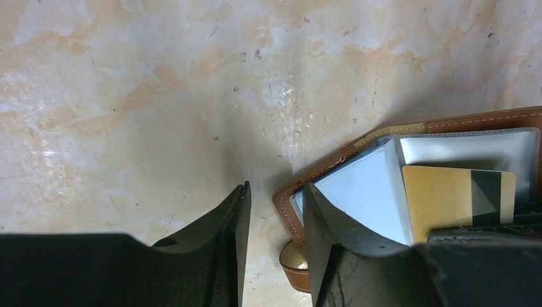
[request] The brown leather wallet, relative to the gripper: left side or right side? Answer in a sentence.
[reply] To reach the brown leather wallet, the hand has to go right.
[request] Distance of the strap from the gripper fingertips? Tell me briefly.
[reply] Distance from the fingertips to the strap: 5.3 centimeters.
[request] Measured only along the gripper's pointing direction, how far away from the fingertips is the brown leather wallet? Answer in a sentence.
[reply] The remaining forward travel before the fingers are even with the brown leather wallet is 1.3 centimeters.
